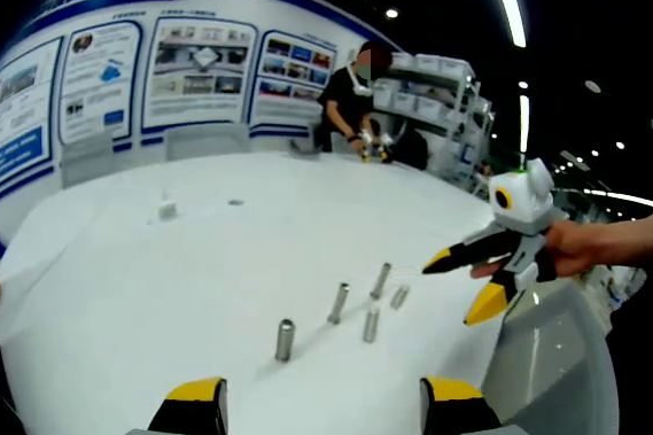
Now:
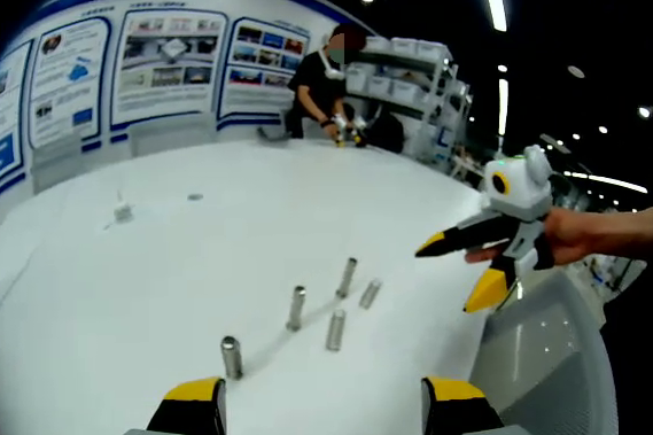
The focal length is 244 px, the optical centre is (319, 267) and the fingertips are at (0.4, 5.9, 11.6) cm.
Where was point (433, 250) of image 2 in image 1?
[439, 267]
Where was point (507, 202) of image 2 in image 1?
[510, 217]
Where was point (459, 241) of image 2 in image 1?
[465, 257]
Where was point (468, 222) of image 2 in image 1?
[474, 237]
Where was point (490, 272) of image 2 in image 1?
[490, 287]
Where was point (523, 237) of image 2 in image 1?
[525, 250]
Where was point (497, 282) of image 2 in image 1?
[497, 296]
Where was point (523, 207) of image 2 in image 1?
[525, 221]
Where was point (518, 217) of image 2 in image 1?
[520, 231]
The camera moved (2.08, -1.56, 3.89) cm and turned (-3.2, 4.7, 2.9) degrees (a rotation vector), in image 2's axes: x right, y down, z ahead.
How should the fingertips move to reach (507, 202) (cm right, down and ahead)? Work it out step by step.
Match in image 1: (510, 217)
Lens distortion: too large to triangulate
Depth by eye: about 20.3 cm
Right of the camera: about 20.8 cm
Down from the camera: about -7.1 cm
From the fingertips = (right, down, depth) - fingertips = (20.8, -7.1, 20.3) - (0.4, 5.9, 11.6) = (20.4, -13.0, 8.7) cm
Would closing now pinch that exact spot? no
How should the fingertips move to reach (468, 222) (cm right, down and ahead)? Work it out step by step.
Match in image 1: (474, 237)
Lens distortion: too large to triangulate
Depth by eye: about 26.2 cm
Right of the camera: about 18.8 cm
Down from the camera: about -5.7 cm
From the fingertips = (right, down, depth) - fingertips = (18.8, -5.7, 26.2) - (0.4, 5.9, 11.6) = (18.4, -11.6, 14.6) cm
Would closing now pinch that exact spot? no
